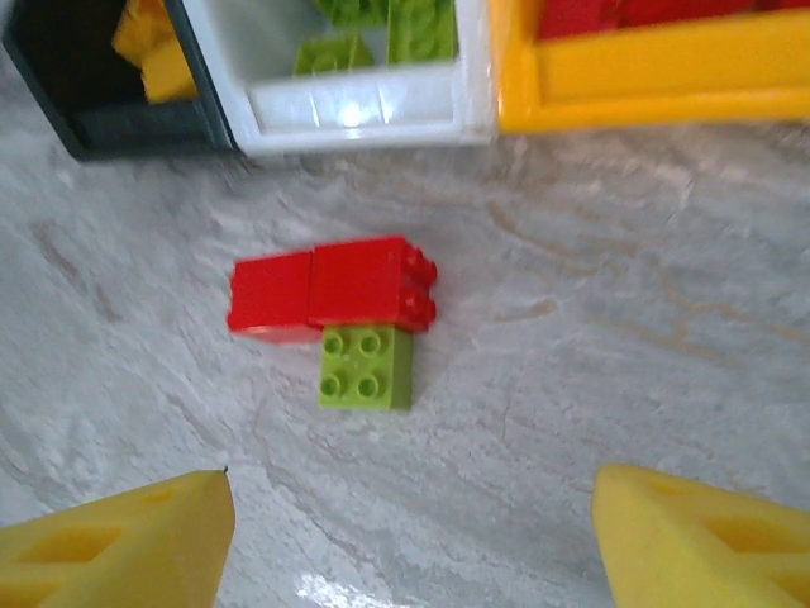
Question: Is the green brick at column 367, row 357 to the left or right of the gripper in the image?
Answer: left

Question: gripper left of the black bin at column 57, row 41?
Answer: no

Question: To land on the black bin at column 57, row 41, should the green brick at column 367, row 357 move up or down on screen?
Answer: up

